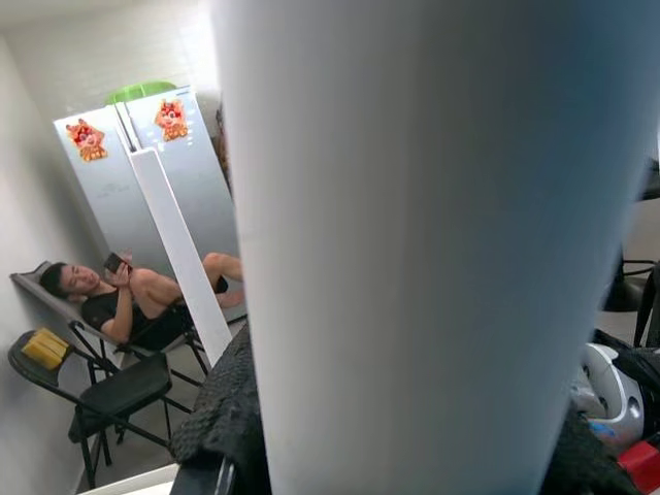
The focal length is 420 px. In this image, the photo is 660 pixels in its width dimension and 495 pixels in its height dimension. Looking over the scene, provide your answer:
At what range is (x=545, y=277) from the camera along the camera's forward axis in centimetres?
5.0

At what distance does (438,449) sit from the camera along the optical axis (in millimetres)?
57

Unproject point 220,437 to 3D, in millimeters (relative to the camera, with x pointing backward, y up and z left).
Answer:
(-65, -29, 18)

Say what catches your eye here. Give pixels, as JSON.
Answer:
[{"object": "silver double-door fridge", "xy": [176, 175]}]

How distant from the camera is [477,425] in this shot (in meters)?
0.06

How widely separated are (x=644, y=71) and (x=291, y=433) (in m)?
0.06

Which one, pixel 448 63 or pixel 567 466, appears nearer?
pixel 448 63

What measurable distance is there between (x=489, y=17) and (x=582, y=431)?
0.216 feet

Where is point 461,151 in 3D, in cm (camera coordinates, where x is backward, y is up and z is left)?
(-4.3, 1.0, -1.3)

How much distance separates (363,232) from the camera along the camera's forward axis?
0.05 metres

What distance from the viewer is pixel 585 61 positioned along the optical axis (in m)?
0.04

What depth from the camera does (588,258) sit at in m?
0.05

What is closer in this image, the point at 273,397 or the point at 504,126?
the point at 504,126

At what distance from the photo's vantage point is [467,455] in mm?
58

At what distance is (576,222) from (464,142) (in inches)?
0.68

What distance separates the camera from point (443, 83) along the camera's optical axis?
0.04 m
